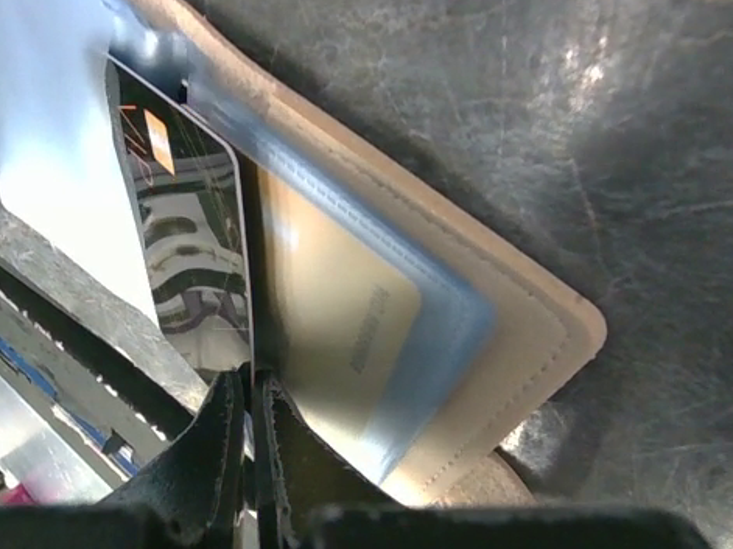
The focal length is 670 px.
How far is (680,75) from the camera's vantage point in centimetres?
7.2

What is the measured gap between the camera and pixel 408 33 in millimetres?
89

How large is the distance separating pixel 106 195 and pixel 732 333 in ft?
0.416

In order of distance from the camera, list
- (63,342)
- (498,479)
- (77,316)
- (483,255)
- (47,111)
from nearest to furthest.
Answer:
(483,255)
(498,479)
(47,111)
(77,316)
(63,342)

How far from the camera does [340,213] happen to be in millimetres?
105

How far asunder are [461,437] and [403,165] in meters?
0.048

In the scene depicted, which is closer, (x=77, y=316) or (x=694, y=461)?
(x=694, y=461)

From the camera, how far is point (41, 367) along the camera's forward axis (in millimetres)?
338

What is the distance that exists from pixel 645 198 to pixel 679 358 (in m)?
0.022

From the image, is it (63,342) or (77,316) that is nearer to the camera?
(77,316)

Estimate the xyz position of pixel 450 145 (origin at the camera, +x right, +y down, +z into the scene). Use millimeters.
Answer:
(11, -17, 94)

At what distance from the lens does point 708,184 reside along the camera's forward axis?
0.249ft

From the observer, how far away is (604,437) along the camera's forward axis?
103 mm

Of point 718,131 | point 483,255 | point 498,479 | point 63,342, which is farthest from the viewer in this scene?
point 63,342

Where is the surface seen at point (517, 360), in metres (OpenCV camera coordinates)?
(0.021, 0.012, 0.101)

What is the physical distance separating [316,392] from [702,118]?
8.6cm

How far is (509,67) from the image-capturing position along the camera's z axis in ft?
0.272

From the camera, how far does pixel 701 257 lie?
8.1 cm

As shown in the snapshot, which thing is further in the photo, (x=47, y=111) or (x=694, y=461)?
(x=47, y=111)

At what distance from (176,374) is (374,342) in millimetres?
112

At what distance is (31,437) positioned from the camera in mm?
473

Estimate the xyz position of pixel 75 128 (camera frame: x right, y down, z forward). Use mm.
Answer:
(-66, -33, 146)
